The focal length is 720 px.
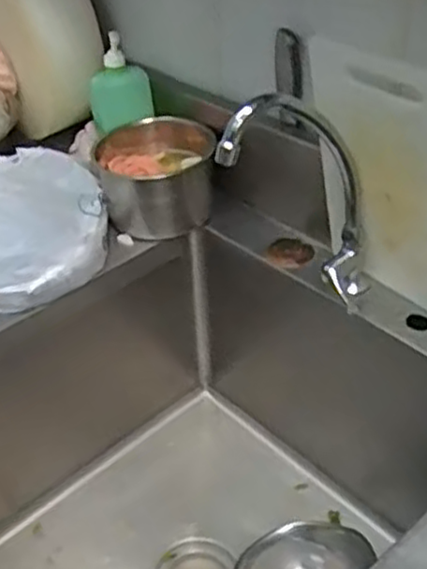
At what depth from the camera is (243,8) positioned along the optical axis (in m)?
1.029

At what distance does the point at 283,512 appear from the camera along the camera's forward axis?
1.065m

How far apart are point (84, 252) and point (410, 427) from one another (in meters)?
0.538

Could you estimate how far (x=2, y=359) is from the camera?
36.04 inches

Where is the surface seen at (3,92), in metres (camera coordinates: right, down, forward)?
(-0.348, -0.319, 1.165)

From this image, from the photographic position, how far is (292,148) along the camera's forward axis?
1.085 metres

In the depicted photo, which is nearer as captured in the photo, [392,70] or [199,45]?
[392,70]

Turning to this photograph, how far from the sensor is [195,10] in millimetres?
1054

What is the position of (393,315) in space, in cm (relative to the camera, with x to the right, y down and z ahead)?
(21.7, 3.7, 88.4)

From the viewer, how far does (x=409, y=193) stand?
30.83 inches

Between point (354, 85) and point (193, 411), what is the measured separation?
0.652 meters

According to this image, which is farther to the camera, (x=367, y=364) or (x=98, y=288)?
(x=367, y=364)

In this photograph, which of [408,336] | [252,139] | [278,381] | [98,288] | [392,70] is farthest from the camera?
[278,381]

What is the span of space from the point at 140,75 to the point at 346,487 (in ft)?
2.309

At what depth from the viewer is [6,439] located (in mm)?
995

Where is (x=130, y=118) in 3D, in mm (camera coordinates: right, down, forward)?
(-127, -256, 1094)

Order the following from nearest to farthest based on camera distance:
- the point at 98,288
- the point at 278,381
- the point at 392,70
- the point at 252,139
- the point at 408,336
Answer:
the point at 392,70 → the point at 408,336 → the point at 98,288 → the point at 252,139 → the point at 278,381

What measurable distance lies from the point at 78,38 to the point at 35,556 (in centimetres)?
95.9

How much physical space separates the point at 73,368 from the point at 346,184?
0.460 m

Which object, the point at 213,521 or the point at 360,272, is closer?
the point at 360,272

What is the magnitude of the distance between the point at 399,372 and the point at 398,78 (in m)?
0.520

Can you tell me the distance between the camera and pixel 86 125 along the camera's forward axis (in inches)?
47.87

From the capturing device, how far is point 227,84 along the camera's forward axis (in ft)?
3.664
